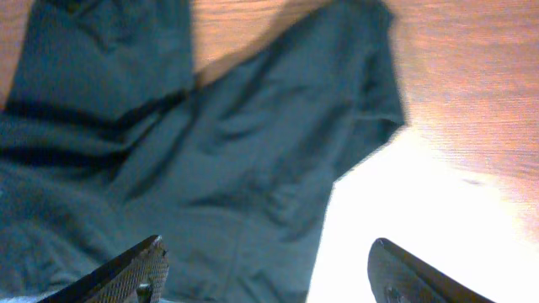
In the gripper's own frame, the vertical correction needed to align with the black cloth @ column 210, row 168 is 6.3 centimetres down.
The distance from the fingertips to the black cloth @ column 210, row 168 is 19.6 centimetres.
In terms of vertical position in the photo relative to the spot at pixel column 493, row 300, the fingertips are further up.
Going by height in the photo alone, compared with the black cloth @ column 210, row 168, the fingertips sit lower.
